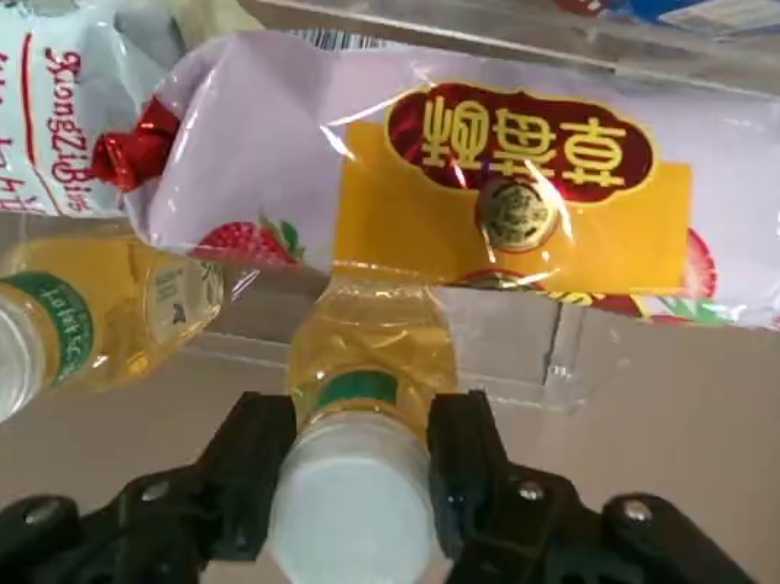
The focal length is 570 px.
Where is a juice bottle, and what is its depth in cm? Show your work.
Pixel: (89, 313)
Edges: (33, 241), (84, 385)
Apparent size = sqrt((84 - 33)**2 + (385 - 241)**2) = 153 px
Real size ~ 5.5 cm
Depth = focal length * real size / apparent size = 570 * 5.5 / 153 = 20.5 cm
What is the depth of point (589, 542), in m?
0.089
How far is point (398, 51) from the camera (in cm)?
13.5
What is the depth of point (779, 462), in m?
0.326
